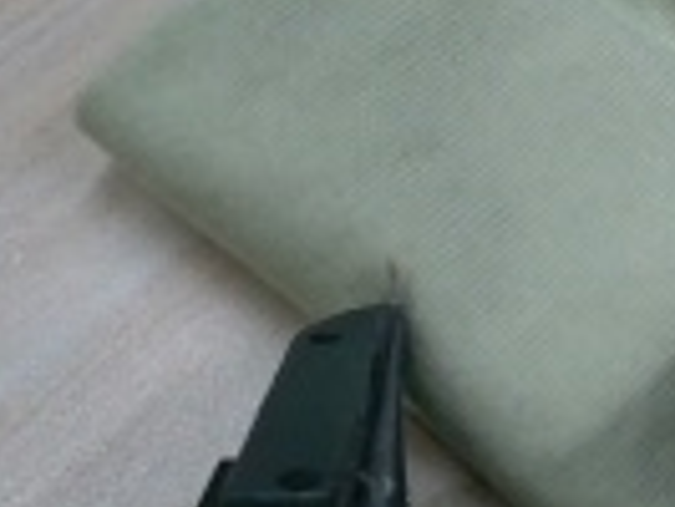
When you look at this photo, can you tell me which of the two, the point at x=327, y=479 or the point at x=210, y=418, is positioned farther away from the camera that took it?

the point at x=210, y=418

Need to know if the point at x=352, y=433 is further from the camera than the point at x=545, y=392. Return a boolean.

false

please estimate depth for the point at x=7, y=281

122 mm

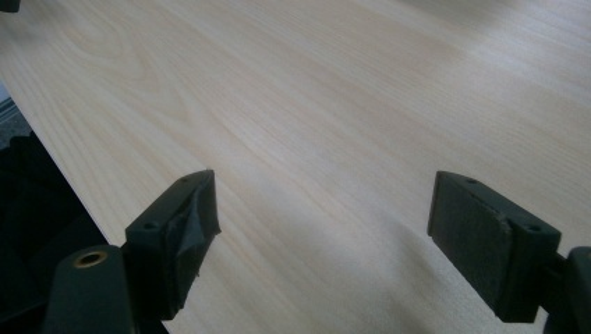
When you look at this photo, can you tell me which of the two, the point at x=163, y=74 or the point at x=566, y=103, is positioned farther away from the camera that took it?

the point at x=163, y=74

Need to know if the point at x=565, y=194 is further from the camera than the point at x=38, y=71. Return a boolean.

false

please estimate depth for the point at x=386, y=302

110 mm

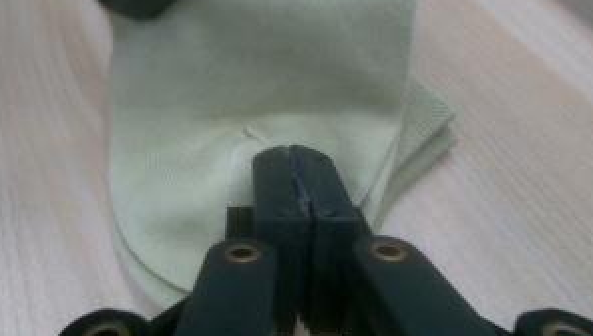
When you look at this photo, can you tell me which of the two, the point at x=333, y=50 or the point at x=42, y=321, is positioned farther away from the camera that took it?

the point at x=42, y=321

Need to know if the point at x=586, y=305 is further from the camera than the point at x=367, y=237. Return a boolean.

true

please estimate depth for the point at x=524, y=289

117 mm

